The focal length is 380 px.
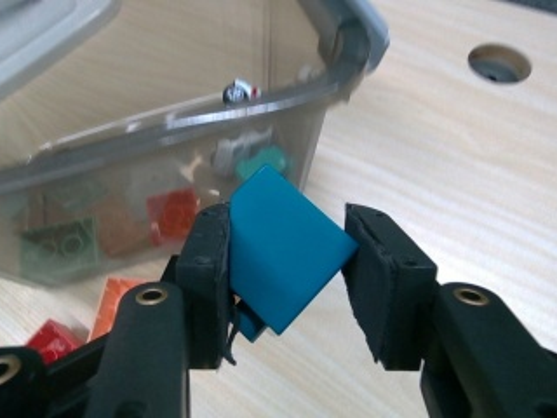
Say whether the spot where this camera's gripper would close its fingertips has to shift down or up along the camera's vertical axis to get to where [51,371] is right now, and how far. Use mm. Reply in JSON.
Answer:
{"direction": "down", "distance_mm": 20}

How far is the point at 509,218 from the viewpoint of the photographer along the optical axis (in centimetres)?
25.9

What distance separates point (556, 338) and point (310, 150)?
0.176 metres

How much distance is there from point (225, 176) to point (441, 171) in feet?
0.561

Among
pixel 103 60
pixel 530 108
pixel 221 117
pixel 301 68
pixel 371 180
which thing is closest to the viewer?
pixel 221 117

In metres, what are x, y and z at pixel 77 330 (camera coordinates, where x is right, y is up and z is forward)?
(-0.124, -0.075, 0.226)

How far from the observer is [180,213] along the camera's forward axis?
0.202 meters

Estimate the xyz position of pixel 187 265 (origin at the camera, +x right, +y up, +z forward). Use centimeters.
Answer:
(-1.7, -1.1, 7.1)

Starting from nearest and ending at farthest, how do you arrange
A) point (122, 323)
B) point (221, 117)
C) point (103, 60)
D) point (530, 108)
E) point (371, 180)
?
point (122, 323) < point (221, 117) < point (371, 180) < point (530, 108) < point (103, 60)

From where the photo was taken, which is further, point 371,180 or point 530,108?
point 530,108

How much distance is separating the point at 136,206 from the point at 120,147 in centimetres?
5.7

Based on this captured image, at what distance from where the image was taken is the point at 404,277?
72 mm

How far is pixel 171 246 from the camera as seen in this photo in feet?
0.774

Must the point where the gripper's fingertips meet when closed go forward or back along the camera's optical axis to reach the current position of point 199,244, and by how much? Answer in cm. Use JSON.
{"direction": "back", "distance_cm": 3.4}

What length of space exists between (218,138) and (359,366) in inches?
6.10

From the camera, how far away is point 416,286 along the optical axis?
2.87 inches

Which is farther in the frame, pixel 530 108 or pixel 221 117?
pixel 530 108

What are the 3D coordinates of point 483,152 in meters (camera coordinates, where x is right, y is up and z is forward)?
(0.150, 0.042, 0.286)

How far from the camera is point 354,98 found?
12.35 inches

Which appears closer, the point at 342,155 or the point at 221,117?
the point at 221,117

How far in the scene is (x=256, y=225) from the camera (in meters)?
0.094

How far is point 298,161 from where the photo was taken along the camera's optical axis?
19.9cm

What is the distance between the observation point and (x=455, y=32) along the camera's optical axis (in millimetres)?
351

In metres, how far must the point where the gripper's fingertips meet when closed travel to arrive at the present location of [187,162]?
0.071

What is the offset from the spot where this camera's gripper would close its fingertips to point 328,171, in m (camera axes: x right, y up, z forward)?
(0.033, 0.034, 0.167)

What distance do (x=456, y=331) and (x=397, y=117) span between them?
266 mm
